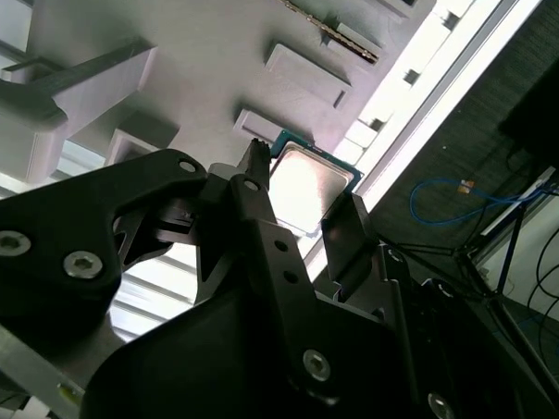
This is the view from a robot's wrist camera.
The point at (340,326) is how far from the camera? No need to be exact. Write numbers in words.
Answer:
Eighty-four millimetres.
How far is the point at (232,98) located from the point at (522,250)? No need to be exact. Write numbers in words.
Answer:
One thousand three hundred eighteen millimetres.
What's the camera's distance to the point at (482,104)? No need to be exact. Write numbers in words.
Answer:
One thousand one hundred ten millimetres.
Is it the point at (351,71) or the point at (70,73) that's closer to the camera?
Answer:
The point at (70,73).
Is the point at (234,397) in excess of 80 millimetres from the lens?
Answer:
No.
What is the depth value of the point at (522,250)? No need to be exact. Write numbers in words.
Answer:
One thousand two hundred thirty-seven millimetres.
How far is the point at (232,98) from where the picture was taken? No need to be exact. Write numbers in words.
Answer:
Two hundred fifty-six millimetres.
